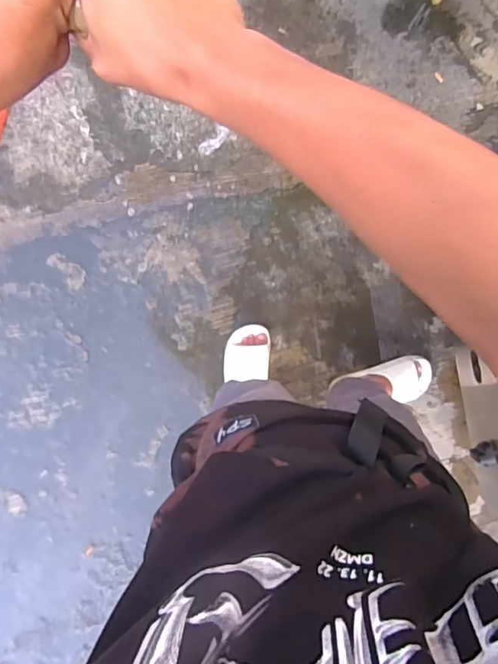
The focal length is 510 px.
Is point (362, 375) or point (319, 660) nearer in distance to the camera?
point (319, 660)

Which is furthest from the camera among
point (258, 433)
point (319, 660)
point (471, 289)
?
point (258, 433)

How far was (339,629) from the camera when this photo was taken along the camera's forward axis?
30.3 centimetres

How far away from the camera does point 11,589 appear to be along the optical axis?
4.539 feet

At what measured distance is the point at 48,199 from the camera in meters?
1.35

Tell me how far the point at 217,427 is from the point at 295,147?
36.1 cm

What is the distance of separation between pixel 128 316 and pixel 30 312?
0.24 meters

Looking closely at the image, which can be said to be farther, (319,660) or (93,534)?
(93,534)

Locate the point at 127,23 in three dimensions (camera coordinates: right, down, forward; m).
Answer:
(-0.071, -0.182, 0.289)

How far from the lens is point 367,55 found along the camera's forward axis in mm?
1383

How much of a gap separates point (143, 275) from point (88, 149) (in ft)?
1.20

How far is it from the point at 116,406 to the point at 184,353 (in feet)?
0.72

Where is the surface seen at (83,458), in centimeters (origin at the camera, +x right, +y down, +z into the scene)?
(-41.8, 31.6, 139.0)

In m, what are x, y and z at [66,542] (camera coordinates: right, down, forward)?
(-0.454, 0.524, 1.400)

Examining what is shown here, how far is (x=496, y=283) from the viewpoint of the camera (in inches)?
8.06

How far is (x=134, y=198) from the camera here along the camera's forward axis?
136.1cm

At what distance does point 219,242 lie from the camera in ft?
4.51

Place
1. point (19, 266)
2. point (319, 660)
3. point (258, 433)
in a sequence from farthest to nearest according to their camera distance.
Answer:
1. point (19, 266)
2. point (258, 433)
3. point (319, 660)

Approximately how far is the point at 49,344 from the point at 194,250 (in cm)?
43.7

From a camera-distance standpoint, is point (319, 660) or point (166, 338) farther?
point (166, 338)

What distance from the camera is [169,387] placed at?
1.41 metres

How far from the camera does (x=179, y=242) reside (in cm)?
136.4

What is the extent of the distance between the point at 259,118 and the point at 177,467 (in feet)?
1.24
